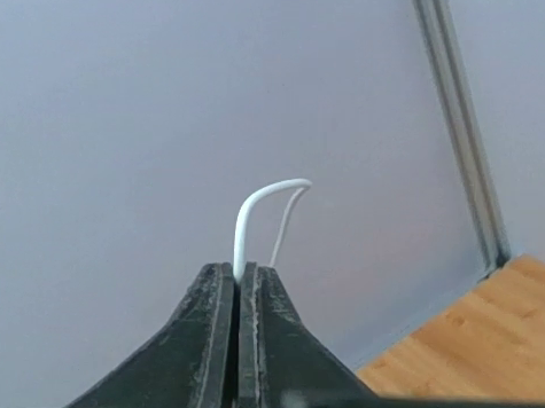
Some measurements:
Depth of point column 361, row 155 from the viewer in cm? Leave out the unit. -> 97.8
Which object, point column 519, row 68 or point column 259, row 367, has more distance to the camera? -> point column 519, row 68
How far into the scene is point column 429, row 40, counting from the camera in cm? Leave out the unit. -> 96.1
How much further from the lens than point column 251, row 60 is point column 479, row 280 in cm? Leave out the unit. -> 27.1
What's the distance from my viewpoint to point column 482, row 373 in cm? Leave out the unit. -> 94.1
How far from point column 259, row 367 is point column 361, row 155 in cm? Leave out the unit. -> 89.9
